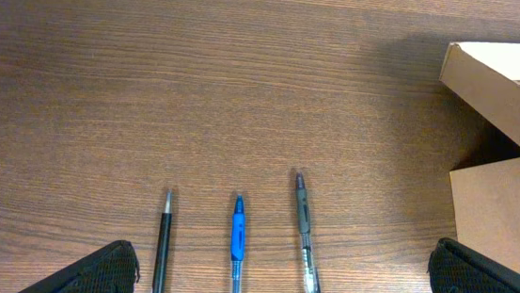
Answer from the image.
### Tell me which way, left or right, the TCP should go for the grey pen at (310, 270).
I'm going with right.

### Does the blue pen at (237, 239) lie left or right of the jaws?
I'd say left.

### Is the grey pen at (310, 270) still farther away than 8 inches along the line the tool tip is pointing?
no

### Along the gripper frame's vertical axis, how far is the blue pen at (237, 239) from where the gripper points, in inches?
You'd move 4.8 inches down.

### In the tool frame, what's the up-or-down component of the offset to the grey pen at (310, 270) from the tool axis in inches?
Nudge it 6.0 inches down.

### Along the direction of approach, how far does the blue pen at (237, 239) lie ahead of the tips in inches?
It's 5.4 inches.

